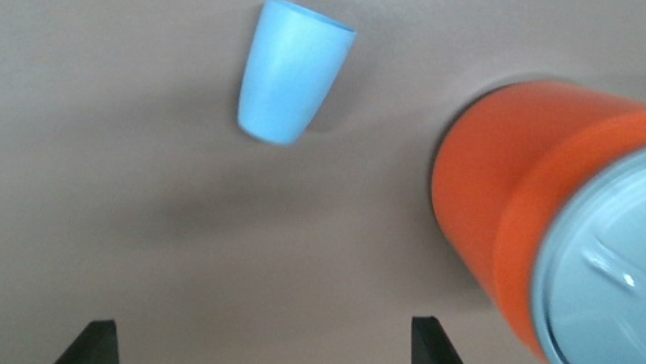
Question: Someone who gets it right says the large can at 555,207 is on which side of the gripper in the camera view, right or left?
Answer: right

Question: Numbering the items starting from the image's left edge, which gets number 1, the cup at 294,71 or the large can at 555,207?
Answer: the cup

